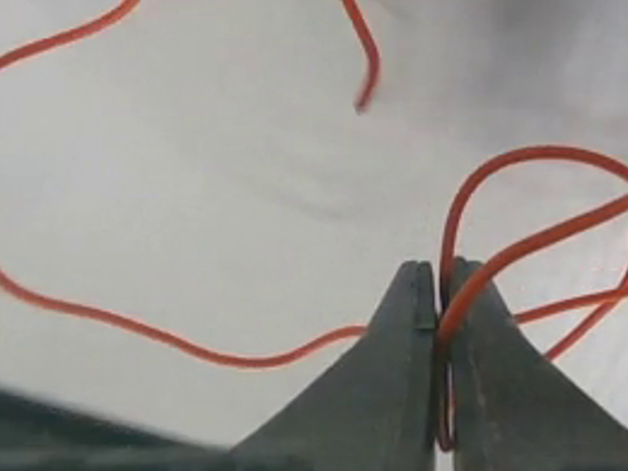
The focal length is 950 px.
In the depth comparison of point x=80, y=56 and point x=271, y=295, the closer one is point x=80, y=56.
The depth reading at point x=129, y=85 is 19 centimetres.
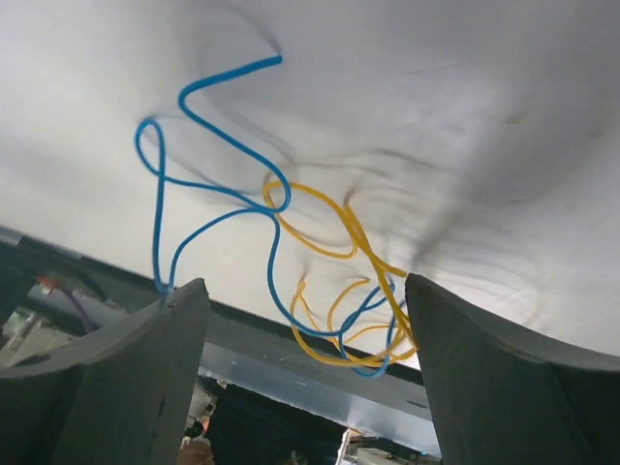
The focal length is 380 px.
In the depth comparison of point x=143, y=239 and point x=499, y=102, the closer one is point x=499, y=102.
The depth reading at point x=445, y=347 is 11 centimetres.
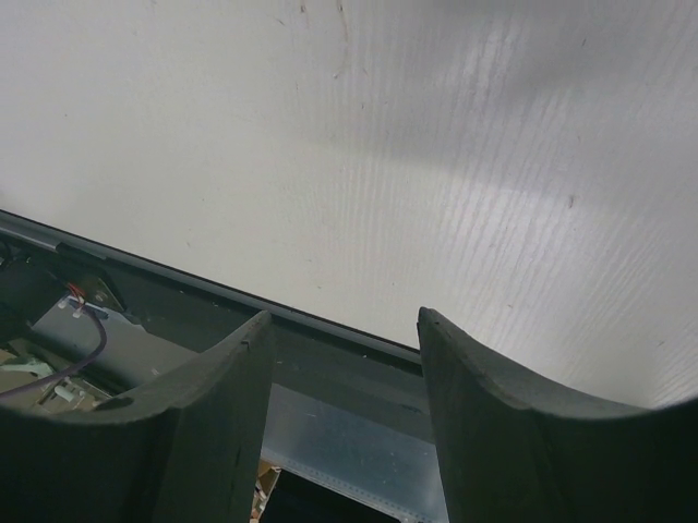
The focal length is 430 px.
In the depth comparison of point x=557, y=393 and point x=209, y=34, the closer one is point x=557, y=393.
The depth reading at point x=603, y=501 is 5 centimetres.
